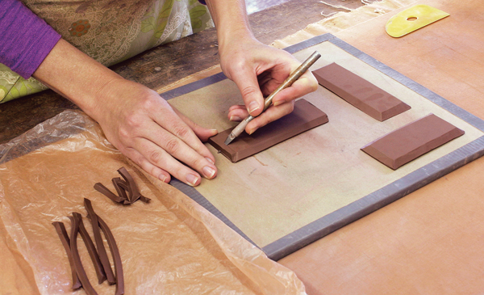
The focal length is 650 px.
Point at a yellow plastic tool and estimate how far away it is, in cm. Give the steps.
Location: (413, 19)
Edges: (385, 29), (446, 12)
Apparent size = sqrt((446 - 385)^2 + (29 - 12)^2) = 63 px
Actual size: about 8.7 cm
Distance = focal length * actual size / apparent size = 650 * 8.7 / 63 = 89.8 cm
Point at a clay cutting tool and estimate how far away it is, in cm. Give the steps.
Location: (274, 93)
Edges: (224, 143), (319, 52)
Apparent size = sqrt((319 - 224)^2 + (143 - 52)^2) = 132 px
Actual size: about 13.5 cm
Distance = focal length * actual size / apparent size = 650 * 13.5 / 132 = 66.5 cm
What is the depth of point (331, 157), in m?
0.661
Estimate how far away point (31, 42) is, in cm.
68.5
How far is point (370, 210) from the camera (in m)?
0.610
